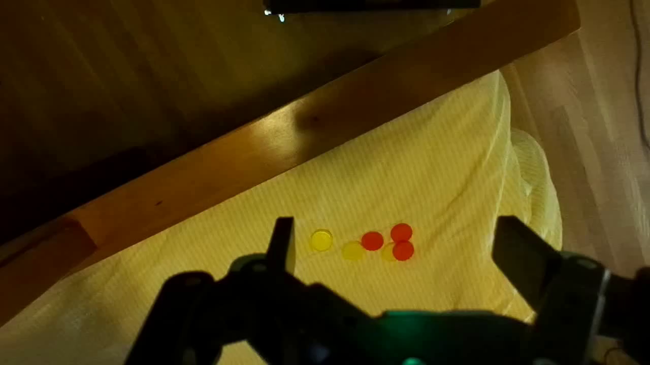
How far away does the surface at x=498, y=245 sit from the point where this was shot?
Approximately 15.8 cm.
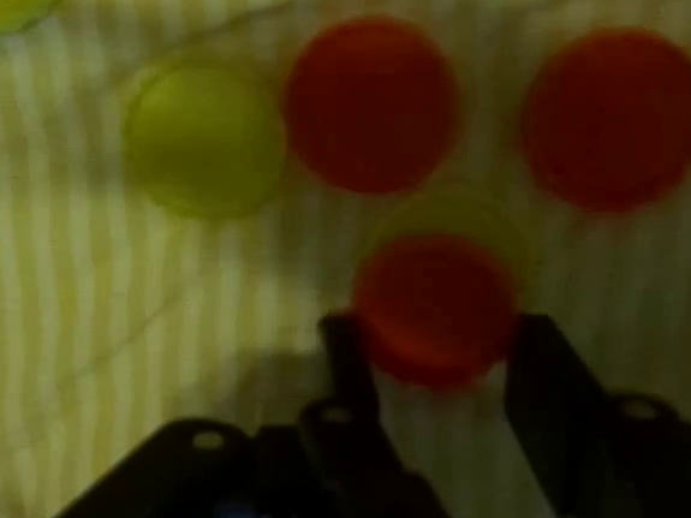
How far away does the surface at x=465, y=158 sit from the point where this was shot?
Approximately 16.8 cm.
